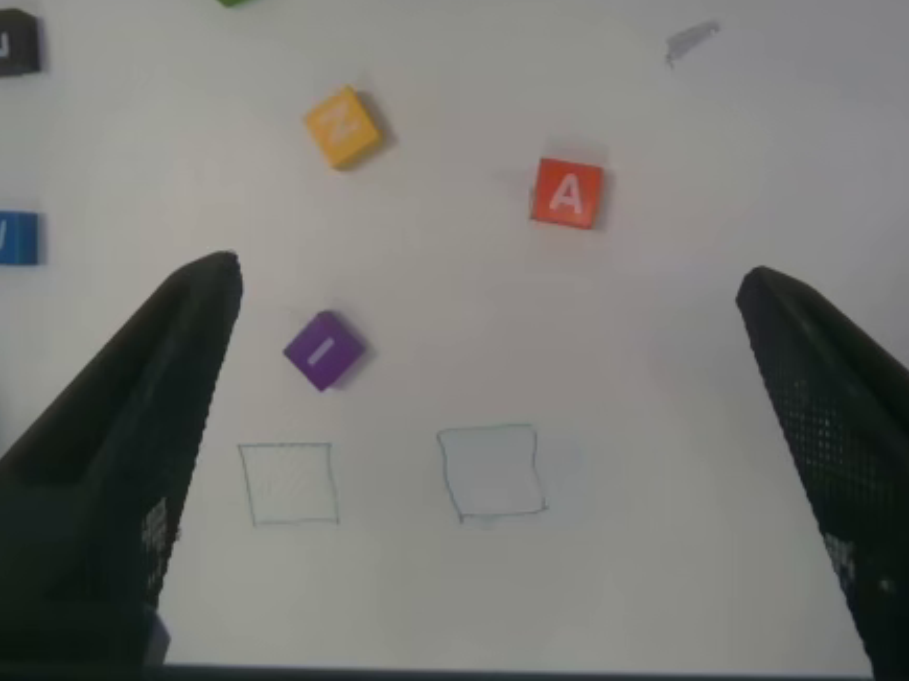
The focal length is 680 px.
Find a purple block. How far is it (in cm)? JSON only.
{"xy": [327, 347], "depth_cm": 34.4}
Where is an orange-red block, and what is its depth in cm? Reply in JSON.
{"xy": [569, 189], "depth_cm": 32.0}
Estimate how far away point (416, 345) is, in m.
0.353
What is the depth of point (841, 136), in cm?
31.6
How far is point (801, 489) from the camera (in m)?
0.333
